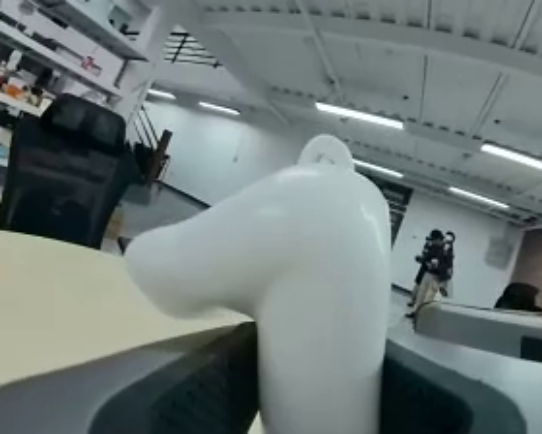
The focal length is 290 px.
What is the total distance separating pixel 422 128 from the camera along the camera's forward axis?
12.094 ft

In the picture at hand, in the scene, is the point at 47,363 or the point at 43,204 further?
the point at 43,204

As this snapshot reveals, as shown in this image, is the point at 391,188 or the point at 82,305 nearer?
the point at 82,305

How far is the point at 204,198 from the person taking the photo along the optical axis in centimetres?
567.5

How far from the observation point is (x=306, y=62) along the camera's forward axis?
340.0 cm

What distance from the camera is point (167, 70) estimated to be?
5242 millimetres

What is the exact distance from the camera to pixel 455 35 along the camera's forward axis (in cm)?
180.1

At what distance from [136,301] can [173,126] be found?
5855 millimetres

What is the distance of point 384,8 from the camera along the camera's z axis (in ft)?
6.33

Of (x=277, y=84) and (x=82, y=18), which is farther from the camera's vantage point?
(x=277, y=84)

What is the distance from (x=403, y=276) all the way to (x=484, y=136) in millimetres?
3144

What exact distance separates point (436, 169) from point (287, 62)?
337.7 cm

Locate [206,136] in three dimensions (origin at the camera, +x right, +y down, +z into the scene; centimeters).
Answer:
(-130.5, -157.9, 561.6)

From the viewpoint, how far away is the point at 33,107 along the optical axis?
1.74 metres

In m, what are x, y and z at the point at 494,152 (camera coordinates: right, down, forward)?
(2.520, -0.688, 2.701)

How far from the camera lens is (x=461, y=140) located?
3.45 meters

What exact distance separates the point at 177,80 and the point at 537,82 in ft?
18.26

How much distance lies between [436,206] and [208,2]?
514.8 centimetres

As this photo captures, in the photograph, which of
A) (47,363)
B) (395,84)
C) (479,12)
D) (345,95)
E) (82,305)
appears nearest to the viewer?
(47,363)

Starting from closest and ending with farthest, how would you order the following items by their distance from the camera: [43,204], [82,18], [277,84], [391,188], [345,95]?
[43,204] < [82,18] < [345,95] < [277,84] < [391,188]

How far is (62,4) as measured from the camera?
164.8cm

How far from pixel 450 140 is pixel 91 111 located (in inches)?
161.21

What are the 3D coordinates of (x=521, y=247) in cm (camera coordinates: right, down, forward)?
(490.3, 72.1, 461.8)
